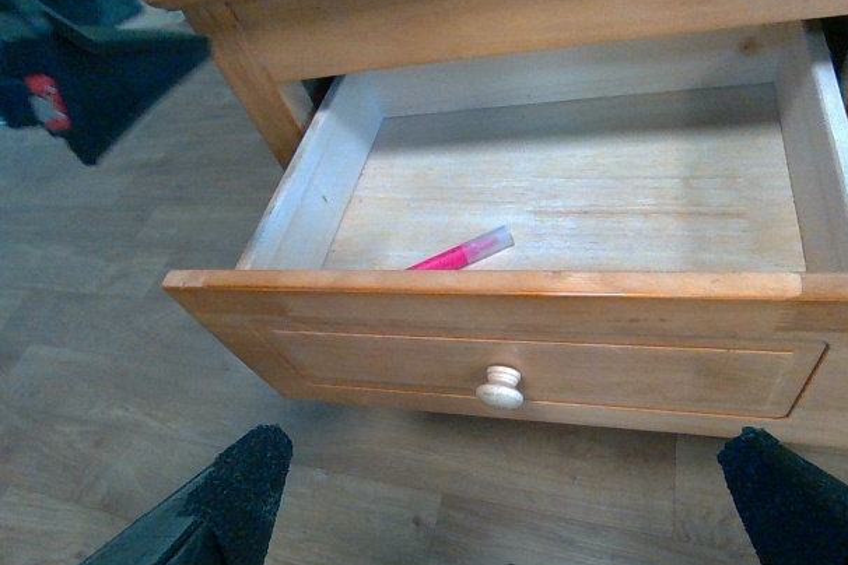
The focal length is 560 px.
Input: What is the Euclidean distance from the gripper fingertips to the pink marker @ (x=462, y=251)? Tell me briefly.
Output: Right now, the pink marker @ (x=462, y=251) is 30.7 centimeters from the gripper tips.
